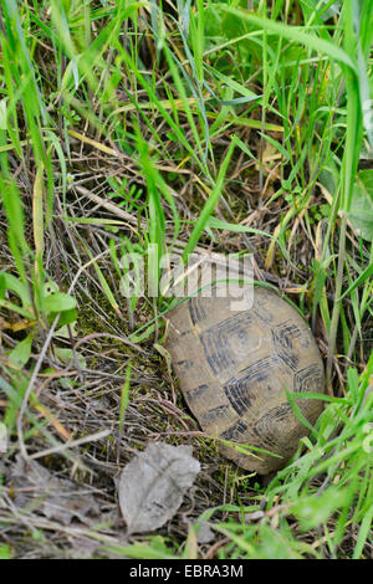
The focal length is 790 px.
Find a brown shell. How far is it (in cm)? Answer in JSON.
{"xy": [246, 374], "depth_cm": 73.0}
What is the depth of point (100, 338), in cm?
70.8
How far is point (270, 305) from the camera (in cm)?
76.7
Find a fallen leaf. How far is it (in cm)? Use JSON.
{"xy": [156, 485], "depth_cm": 61.8}
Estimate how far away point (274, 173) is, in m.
0.805
